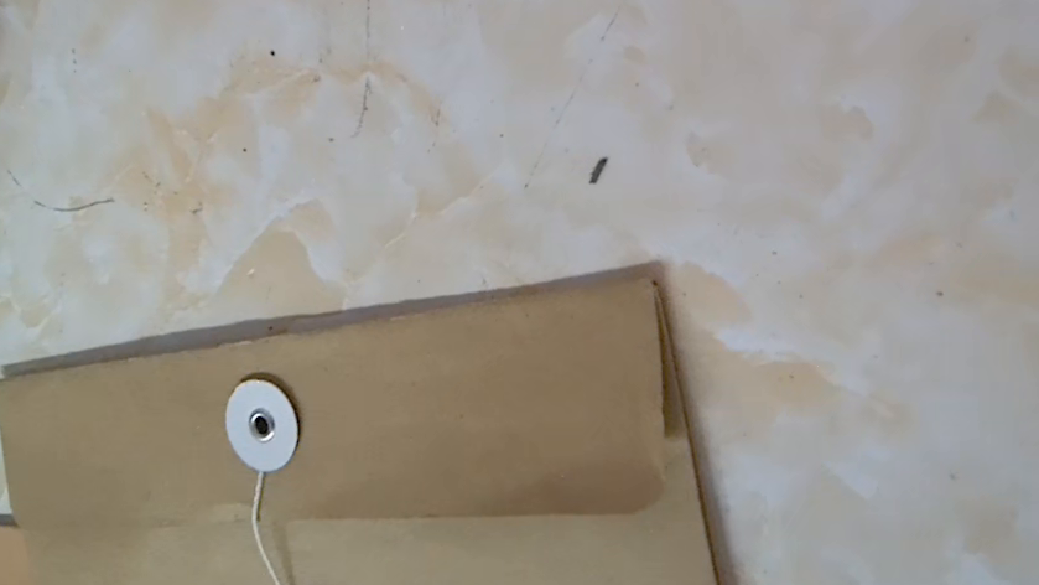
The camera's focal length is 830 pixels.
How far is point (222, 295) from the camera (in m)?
0.241
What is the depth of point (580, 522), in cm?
20.4
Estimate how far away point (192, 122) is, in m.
0.236
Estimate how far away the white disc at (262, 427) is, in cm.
22.3
